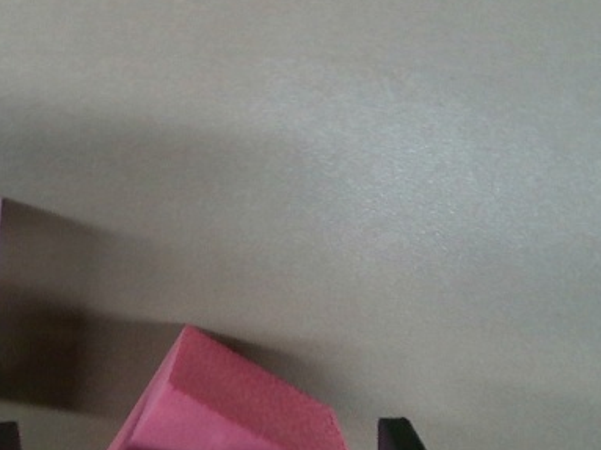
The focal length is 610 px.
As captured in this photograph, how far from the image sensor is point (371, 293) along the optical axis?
213 mm

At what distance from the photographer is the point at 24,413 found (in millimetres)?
205

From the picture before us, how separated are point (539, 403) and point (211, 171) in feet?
0.462

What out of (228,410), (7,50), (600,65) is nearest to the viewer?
(228,410)

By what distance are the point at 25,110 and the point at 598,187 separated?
19.7 cm

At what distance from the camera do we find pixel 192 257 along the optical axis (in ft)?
0.675

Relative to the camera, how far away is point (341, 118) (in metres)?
0.207

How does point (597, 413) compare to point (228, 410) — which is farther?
point (597, 413)

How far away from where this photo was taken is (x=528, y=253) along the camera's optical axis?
8.57 inches

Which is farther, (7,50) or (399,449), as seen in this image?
(7,50)

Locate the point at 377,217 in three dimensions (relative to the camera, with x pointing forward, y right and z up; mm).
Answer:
(211, 26, 3)

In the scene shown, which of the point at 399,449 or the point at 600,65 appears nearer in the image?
the point at 399,449

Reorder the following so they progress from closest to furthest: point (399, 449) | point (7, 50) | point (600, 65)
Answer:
point (399, 449) < point (7, 50) < point (600, 65)

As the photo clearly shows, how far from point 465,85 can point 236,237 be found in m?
0.093

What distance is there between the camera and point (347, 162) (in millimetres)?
208

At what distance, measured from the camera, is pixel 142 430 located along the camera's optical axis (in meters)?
0.147

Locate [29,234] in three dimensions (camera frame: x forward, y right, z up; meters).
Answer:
(0.200, -0.093, -0.003)

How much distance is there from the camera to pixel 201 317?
0.683ft

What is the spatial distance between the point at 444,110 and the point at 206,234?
0.091m

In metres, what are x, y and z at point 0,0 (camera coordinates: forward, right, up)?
(0.191, -0.100, 0.075)

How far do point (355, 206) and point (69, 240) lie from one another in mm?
98

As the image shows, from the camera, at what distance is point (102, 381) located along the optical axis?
0.207 meters

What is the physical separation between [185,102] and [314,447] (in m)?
0.115
